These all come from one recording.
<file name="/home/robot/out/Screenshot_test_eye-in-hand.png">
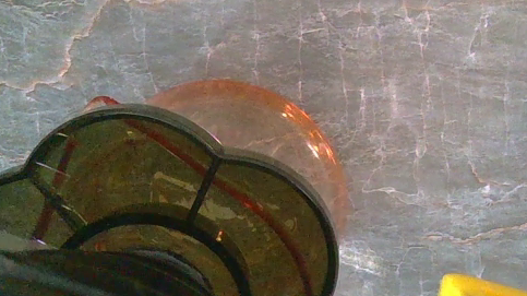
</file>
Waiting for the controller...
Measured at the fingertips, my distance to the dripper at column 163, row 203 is 0.04 meters.
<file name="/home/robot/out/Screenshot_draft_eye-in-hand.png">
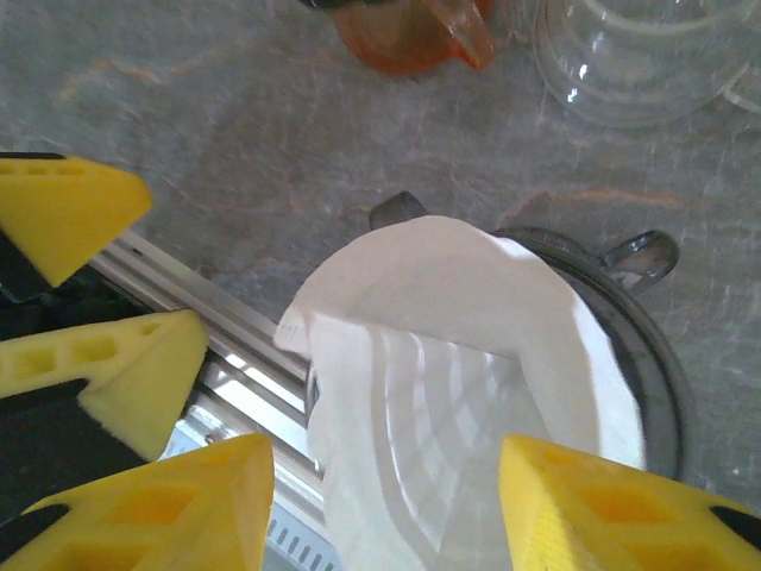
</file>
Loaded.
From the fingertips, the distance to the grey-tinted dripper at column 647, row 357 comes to 0.07 meters.
